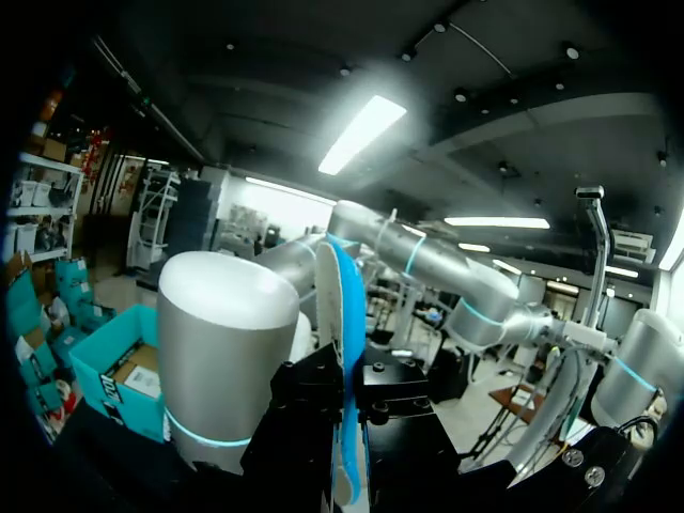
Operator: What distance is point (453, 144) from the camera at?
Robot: Close to 215.2 cm.
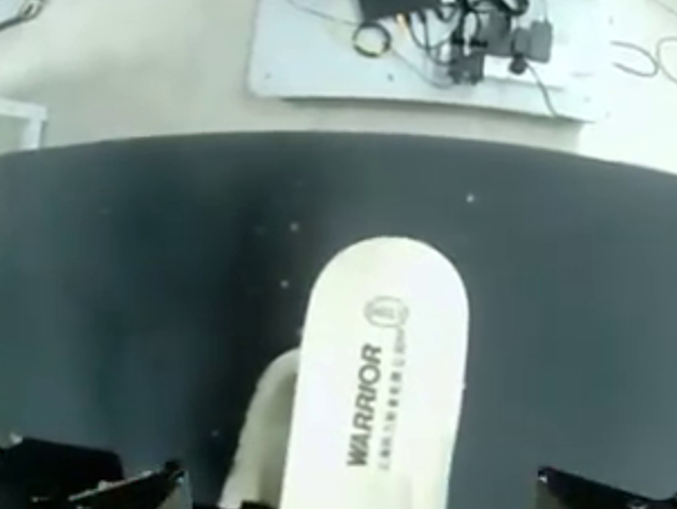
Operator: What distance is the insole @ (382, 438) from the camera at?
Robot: Close to 18.0 cm.
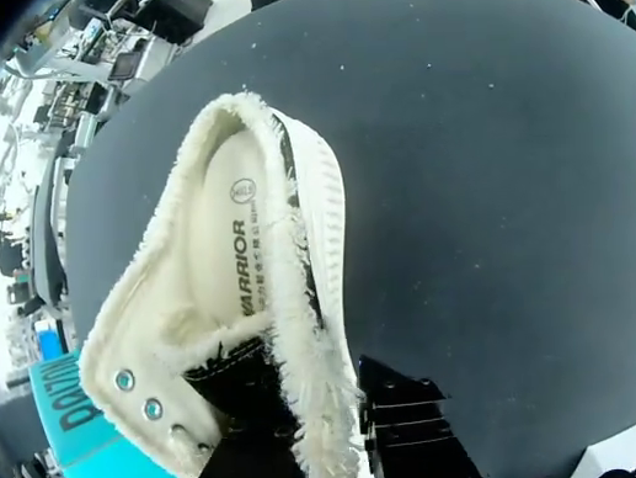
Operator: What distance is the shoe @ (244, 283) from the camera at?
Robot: Close to 10.0 cm.
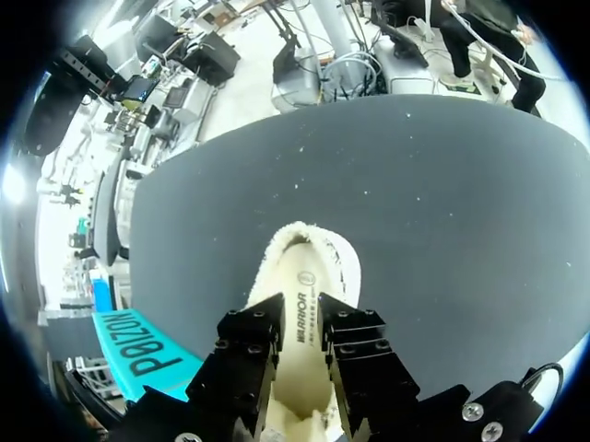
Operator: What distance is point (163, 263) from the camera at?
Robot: Close to 30.3 cm.
